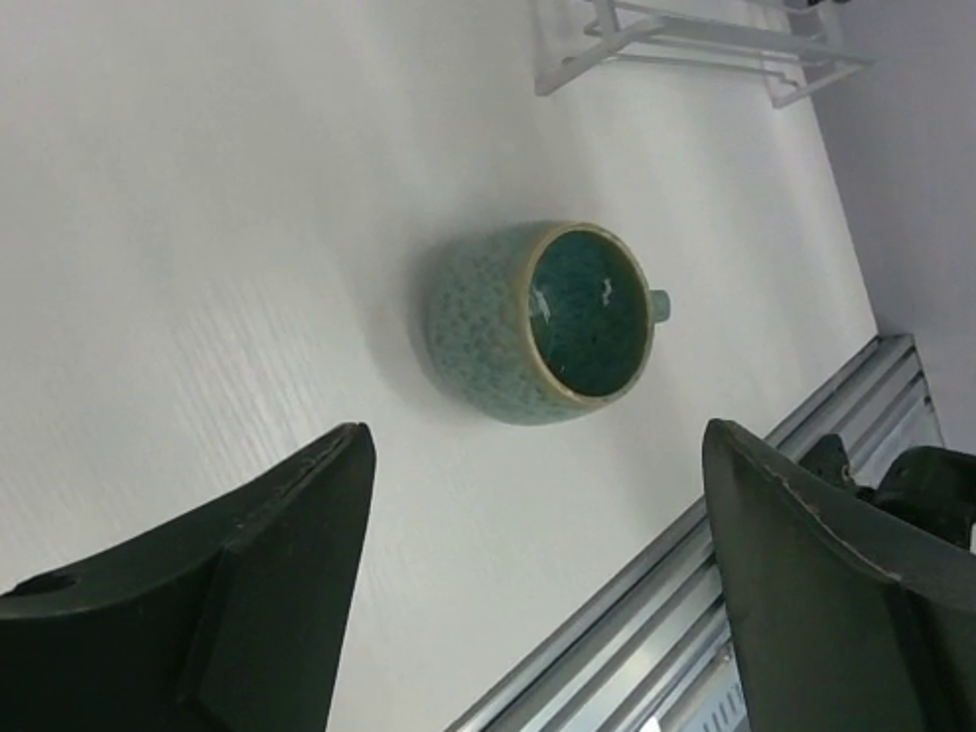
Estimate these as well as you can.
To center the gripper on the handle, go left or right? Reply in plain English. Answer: With respect to the fingers, the handle is located on the right.
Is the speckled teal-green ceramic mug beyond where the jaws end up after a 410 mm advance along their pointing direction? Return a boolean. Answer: false
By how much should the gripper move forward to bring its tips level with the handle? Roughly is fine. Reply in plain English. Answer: The handle lies ahead of the gripper tips, along the gripper axis, by 226 mm.
